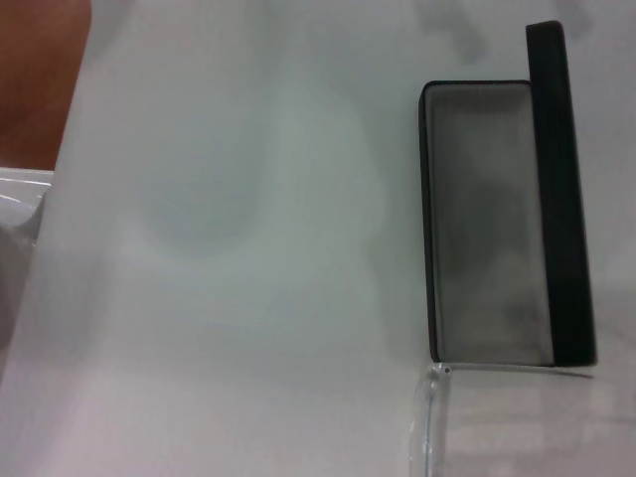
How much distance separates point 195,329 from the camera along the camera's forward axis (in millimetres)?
343

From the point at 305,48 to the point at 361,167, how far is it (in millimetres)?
85

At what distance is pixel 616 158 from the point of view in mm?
379

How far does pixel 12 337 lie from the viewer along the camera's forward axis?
0.337 meters

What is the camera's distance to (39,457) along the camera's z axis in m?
0.324

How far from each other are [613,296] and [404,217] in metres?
0.131

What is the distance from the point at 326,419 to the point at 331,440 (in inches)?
0.45

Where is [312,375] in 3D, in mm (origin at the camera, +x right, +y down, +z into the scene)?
(-7, 77, 342)

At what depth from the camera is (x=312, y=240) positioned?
35.9 centimetres

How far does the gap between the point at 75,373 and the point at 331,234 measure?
0.163 metres

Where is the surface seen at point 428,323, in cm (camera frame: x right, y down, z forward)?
(6.0, 4.8, 34.9)

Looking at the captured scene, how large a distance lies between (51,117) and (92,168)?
41 mm

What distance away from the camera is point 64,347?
1.106ft

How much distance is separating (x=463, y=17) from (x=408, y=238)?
152 mm

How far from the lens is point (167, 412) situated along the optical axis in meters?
0.333

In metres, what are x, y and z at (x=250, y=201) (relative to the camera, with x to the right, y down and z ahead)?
(-0.044, -0.023, 0.362)

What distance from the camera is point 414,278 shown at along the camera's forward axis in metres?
0.357

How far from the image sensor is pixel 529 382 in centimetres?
34.6
